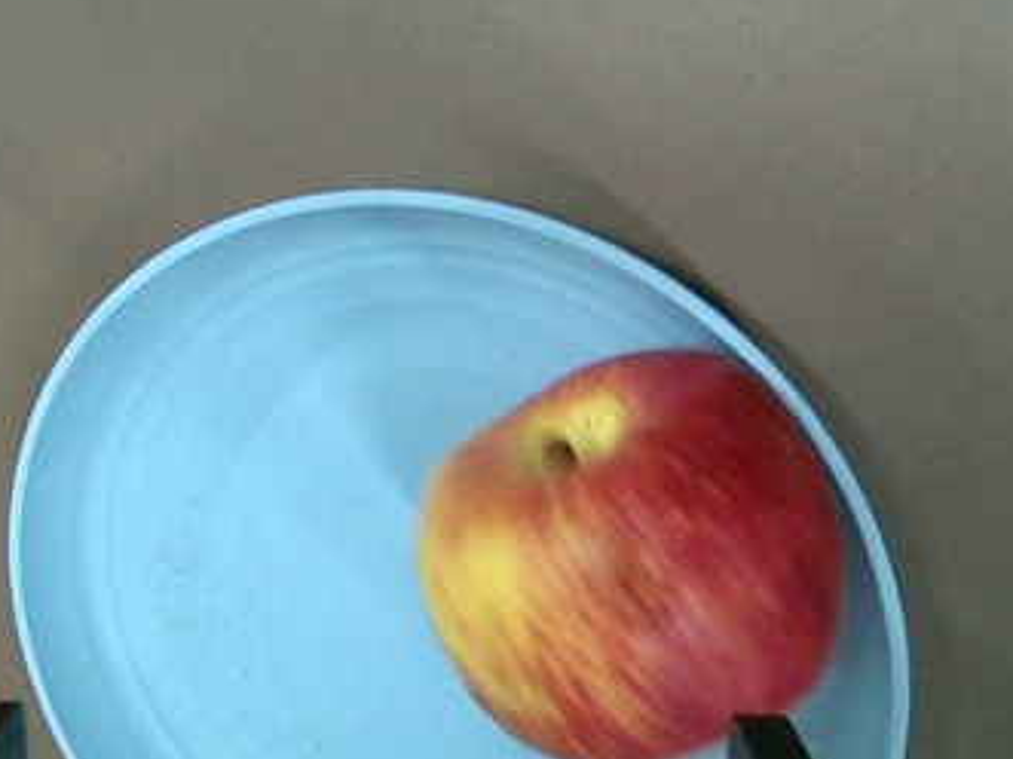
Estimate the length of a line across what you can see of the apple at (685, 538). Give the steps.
Physical size: about 7.0 cm
Opposite edges: (448, 653), (826, 471)
Size in the image = sqrt((826 - 448)^2 + (653 - 471)^2) = 420 px
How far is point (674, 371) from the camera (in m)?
0.208
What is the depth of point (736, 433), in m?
0.194
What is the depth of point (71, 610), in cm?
28.6
